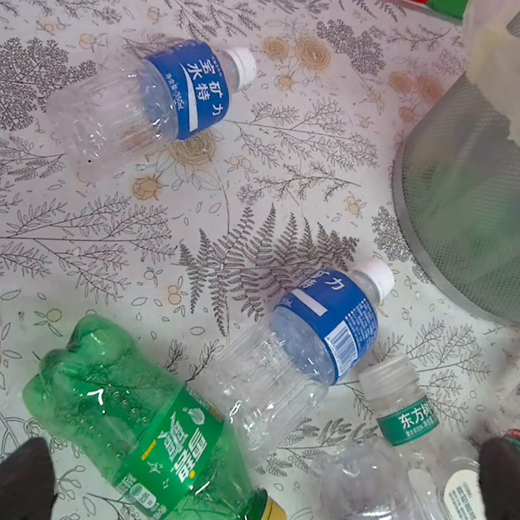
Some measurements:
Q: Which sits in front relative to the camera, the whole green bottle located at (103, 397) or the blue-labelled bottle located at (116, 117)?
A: whole green bottle
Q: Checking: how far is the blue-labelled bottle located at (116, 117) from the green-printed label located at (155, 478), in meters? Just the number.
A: 0.200
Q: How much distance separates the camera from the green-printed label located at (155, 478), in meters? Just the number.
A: 0.224
